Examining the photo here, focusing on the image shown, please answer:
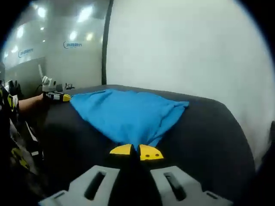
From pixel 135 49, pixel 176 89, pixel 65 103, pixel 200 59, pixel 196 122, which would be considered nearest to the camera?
pixel 196 122

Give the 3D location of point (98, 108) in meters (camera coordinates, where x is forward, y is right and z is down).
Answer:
(0.231, -0.103, 0.015)

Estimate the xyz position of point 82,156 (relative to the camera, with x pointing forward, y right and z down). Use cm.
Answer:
(9.4, -7.6, 7.5)

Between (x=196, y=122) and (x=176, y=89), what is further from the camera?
(x=176, y=89)

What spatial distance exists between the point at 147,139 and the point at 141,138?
0.037 feet

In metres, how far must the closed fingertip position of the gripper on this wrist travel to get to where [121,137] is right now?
0.035

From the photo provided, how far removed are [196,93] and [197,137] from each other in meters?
0.472

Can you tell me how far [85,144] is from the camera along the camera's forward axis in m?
0.120

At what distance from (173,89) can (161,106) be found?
0.421 m

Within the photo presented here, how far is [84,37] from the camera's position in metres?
0.755

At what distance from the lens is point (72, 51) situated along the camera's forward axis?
2.353ft

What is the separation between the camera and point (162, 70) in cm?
62.5

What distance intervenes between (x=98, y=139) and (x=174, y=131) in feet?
0.460

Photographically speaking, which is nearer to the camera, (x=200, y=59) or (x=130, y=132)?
(x=130, y=132)

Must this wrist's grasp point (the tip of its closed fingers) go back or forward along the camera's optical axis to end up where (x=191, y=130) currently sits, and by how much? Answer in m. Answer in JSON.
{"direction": "forward", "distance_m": 0.031}

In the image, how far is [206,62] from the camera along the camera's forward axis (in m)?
0.392

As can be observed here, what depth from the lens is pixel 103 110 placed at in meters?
0.222

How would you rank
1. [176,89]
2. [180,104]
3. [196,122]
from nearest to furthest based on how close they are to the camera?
[196,122]
[180,104]
[176,89]

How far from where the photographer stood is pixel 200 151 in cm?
9.9

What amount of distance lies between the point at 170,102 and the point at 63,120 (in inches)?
12.99

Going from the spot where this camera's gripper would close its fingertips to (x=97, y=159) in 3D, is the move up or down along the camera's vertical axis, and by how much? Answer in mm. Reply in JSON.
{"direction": "down", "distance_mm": 21}

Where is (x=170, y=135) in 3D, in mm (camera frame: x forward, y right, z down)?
(151, 62, 60)

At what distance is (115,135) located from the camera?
0.139m

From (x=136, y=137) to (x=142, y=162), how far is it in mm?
67

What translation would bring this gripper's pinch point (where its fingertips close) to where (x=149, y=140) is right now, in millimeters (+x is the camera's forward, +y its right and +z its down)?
(9, 10, 5)

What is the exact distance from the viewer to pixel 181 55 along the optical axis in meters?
0.498

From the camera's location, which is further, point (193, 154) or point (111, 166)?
point (193, 154)
